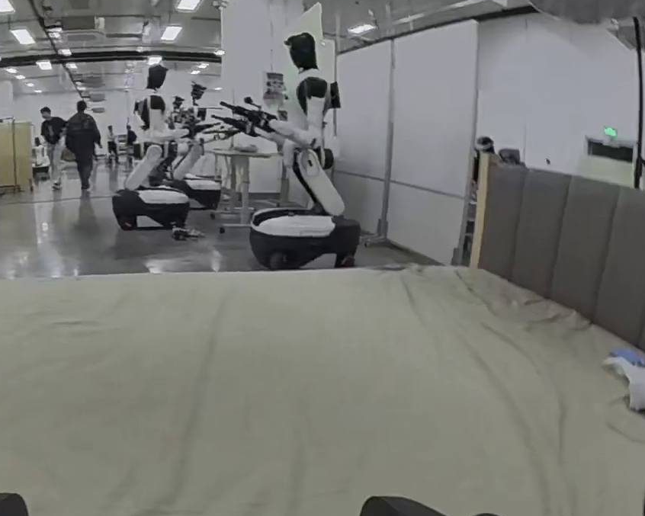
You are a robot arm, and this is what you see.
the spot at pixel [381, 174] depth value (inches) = 154.2
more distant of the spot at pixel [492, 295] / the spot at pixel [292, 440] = spot at pixel [492, 295]
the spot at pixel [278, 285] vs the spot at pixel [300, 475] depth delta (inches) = 24.7
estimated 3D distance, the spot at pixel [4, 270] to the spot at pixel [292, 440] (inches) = 122.8
